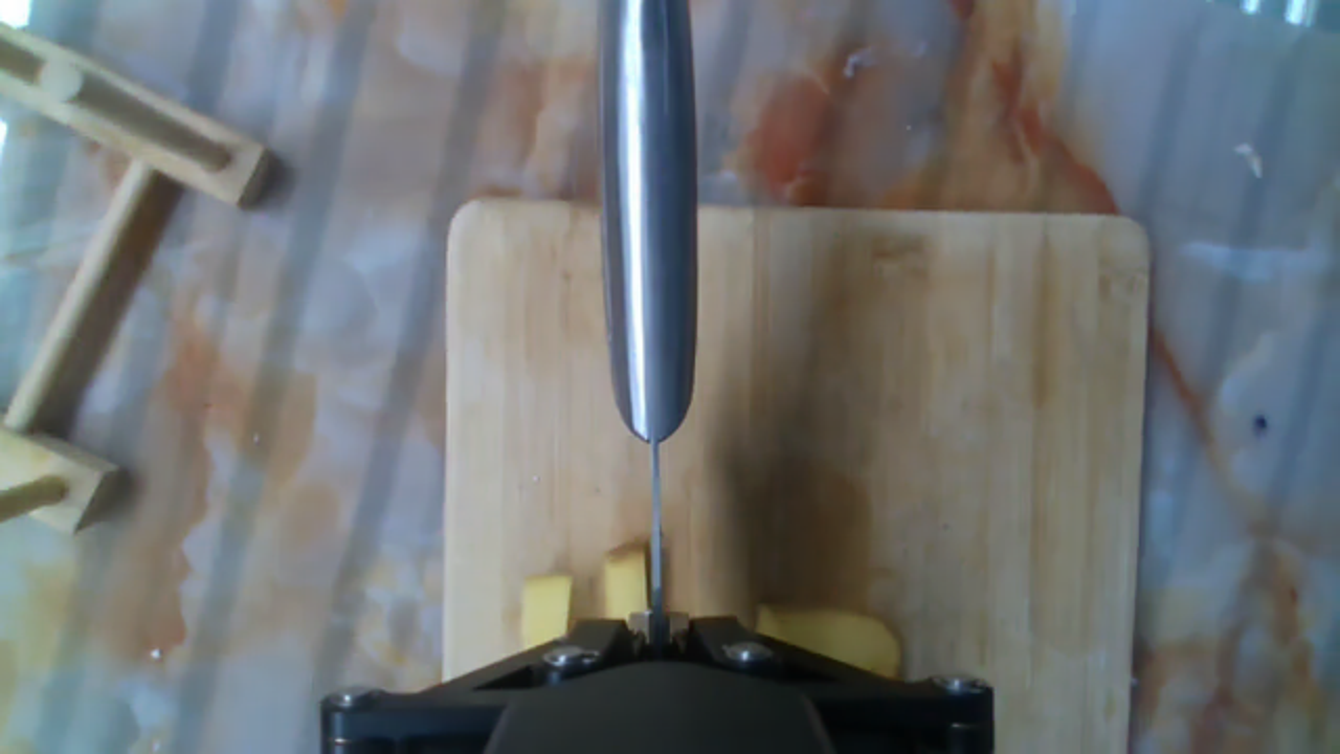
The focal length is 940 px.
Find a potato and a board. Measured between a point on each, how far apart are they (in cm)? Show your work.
Potato: at (840, 635), depth ≈ 30.4 cm
Board: at (901, 461), depth ≈ 31.5 cm
Gap in the image plane ≈ 5.9 cm
Depth gap = 31.5 - 30.4 = 1.1 cm
Distance = sqrt(gap in the image plane^2 + depth gap^2) = sqrt(5.9^2 + 1.1^2) = 6.0 cm
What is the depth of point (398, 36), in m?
0.304
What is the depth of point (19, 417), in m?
0.285
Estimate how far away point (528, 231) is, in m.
0.293
